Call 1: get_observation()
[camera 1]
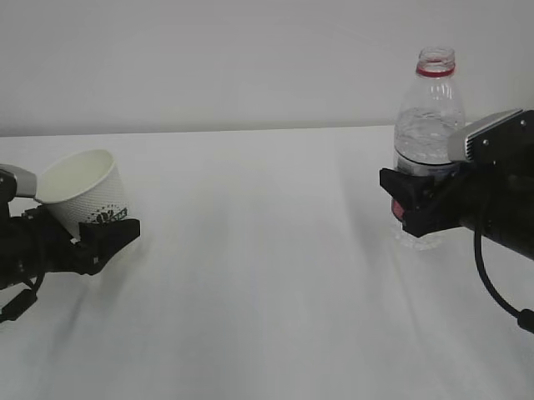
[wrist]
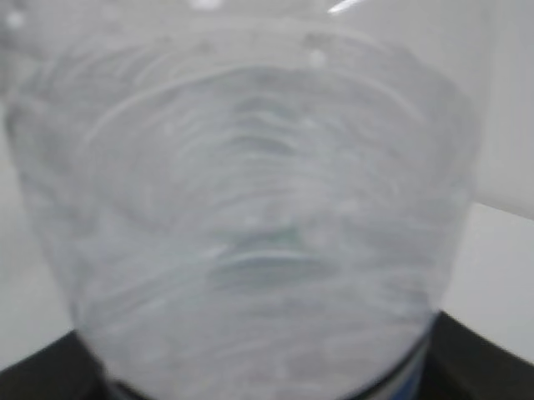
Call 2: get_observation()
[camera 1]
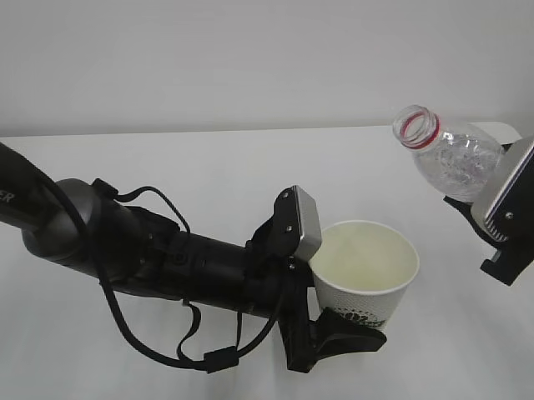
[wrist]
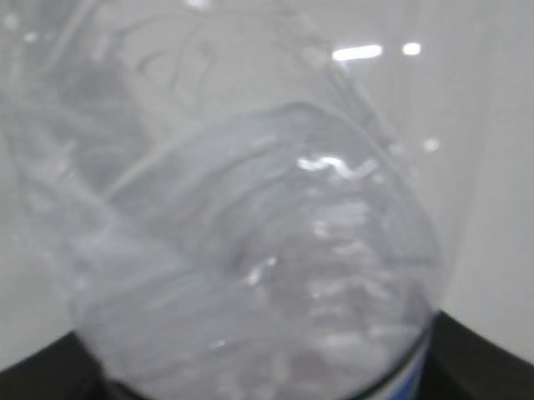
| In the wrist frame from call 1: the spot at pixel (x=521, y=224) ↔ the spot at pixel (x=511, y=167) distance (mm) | 54 |
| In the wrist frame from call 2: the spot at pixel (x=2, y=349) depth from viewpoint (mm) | 212 |
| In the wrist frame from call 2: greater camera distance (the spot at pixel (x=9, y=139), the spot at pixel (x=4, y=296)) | spot at pixel (x=9, y=139) |
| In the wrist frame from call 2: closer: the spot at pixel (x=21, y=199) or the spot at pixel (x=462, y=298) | spot at pixel (x=21, y=199) |
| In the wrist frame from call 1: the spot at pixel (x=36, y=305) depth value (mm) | 281 |
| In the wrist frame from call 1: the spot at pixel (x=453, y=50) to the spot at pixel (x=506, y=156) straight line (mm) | 108 |
